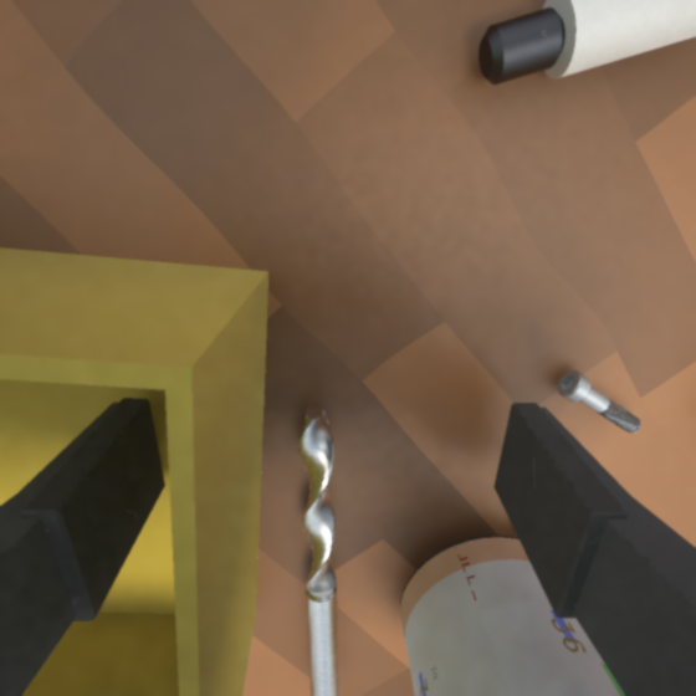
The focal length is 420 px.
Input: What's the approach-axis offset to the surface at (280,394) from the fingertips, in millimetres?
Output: 10 mm or so.
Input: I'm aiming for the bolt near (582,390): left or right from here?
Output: Pretty sure it's right.
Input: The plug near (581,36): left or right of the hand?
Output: Right, I think.
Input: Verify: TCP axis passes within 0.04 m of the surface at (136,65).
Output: No
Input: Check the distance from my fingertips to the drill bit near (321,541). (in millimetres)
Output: It measures 32 mm.
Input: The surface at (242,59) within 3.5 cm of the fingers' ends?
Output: No
